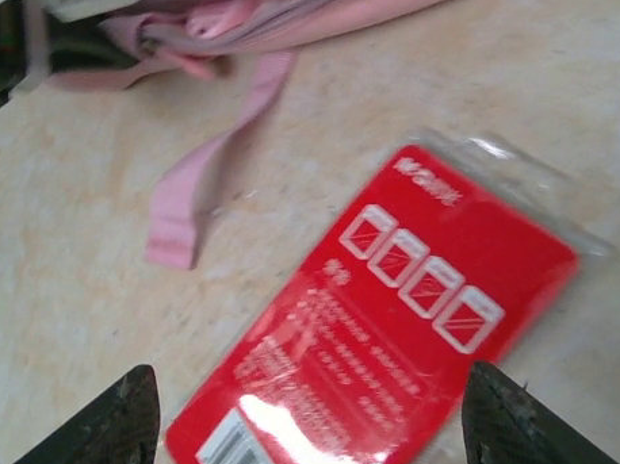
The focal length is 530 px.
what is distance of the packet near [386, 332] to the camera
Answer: about 18.3 cm
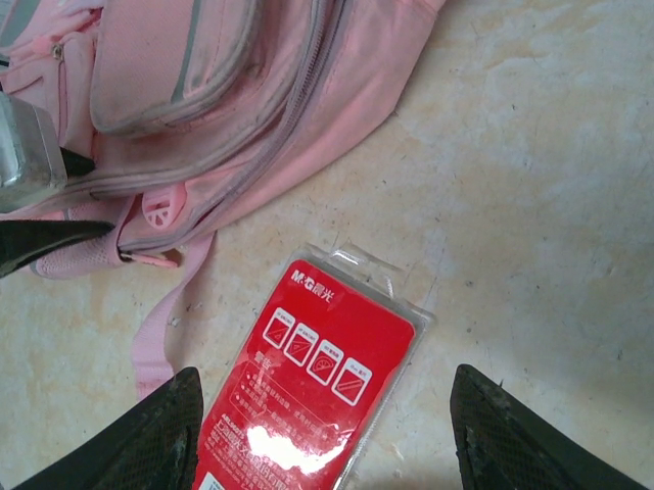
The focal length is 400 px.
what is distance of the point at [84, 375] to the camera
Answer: about 30.0 cm
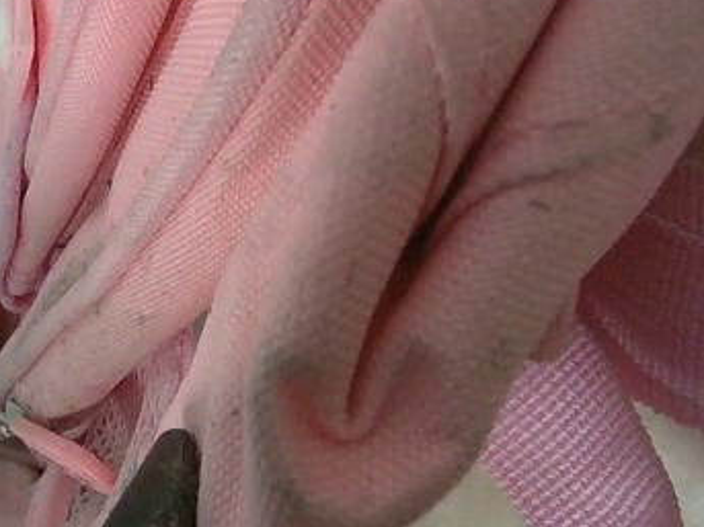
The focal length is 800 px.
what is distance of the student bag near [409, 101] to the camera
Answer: about 7.6 cm
